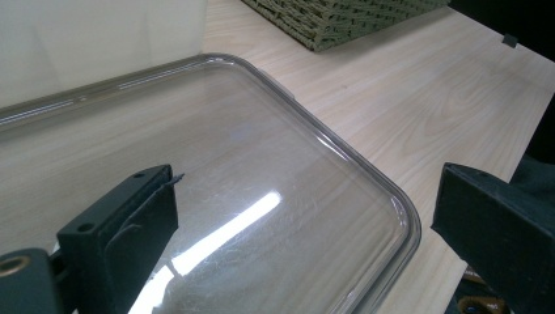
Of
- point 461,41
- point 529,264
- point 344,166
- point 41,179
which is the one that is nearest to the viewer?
point 529,264

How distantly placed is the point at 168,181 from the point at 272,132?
0.122 meters

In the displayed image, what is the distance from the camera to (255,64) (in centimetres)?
24.8

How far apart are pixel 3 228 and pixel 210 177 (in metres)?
0.094

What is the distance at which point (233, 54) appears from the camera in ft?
0.826

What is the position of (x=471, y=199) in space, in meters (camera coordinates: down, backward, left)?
(0.012, -0.077, -0.053)

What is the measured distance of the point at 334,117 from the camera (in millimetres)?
229

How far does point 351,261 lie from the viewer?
0.155 metres

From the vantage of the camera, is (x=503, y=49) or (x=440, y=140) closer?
(x=440, y=140)

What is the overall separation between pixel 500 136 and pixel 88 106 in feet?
1.124

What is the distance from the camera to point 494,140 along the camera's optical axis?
10.26 inches

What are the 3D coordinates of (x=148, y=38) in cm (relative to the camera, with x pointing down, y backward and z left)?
(-7.9, -18.9, 8.7)

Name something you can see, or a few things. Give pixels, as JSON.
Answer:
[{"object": "clear lid", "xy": [262, 170]}]

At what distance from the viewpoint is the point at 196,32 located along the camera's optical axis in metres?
0.214

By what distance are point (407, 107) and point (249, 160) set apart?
0.167 m

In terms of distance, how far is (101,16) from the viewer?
0.521 feet

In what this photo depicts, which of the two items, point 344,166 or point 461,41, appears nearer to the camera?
point 344,166

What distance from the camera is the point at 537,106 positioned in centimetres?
32.5
